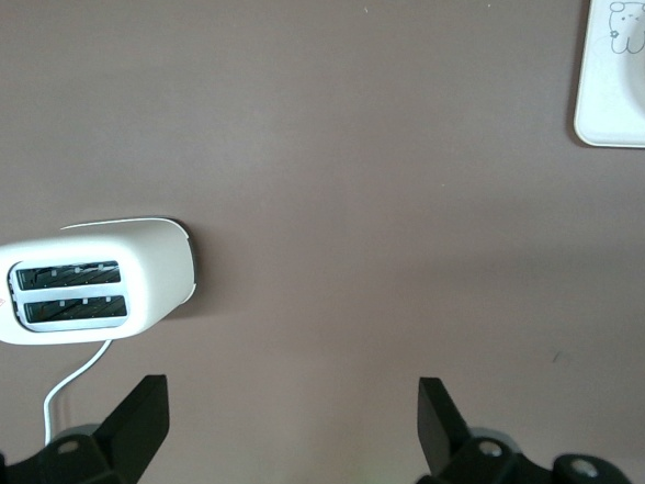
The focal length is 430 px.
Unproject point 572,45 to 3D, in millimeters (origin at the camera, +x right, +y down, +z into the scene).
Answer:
(333, -262, 565)

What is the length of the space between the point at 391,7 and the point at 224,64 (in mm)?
240

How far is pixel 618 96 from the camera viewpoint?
56.8cm

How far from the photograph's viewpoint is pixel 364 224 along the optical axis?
0.62 meters

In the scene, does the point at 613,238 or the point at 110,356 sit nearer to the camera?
the point at 613,238

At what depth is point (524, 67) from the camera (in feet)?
1.88

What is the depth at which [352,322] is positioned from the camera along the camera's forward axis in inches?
25.41

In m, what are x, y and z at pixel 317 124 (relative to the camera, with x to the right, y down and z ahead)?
(-0.007, -0.165, 0.599)

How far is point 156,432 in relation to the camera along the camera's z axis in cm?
14.4

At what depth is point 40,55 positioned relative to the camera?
60.1 cm

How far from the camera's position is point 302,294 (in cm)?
64.2

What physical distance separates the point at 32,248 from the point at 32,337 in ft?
0.36

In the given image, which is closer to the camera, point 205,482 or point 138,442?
point 138,442

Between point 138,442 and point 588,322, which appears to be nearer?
point 138,442

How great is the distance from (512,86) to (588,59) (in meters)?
0.10

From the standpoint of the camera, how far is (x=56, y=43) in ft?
1.96

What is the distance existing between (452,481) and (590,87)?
2.086 ft
